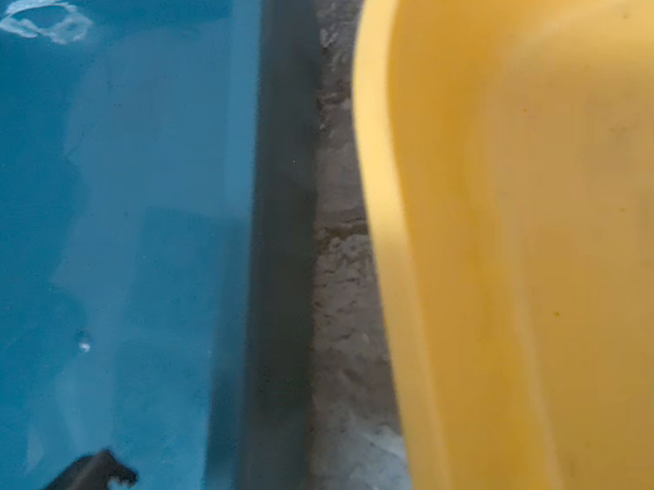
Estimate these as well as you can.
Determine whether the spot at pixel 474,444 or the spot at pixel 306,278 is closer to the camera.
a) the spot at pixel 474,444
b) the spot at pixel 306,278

a

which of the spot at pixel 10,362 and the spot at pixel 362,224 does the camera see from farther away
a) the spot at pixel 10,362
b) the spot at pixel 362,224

a

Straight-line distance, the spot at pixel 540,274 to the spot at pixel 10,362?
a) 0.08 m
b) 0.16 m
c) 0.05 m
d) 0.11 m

b

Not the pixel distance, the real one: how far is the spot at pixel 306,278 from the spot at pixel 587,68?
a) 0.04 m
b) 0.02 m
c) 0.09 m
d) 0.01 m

c

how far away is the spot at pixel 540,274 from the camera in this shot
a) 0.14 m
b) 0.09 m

a

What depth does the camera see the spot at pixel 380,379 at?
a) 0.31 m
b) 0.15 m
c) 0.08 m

b

